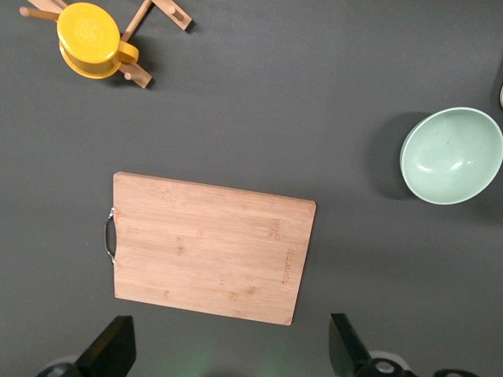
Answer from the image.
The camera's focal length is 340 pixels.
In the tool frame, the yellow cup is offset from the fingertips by 181 millimeters left, 232 millimeters up and 250 millimeters forward.
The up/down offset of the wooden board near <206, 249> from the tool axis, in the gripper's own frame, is 39 millimeters down.
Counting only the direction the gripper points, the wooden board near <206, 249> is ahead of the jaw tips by 401 millimeters.
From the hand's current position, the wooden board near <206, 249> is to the left.
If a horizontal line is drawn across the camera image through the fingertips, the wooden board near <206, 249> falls above it.
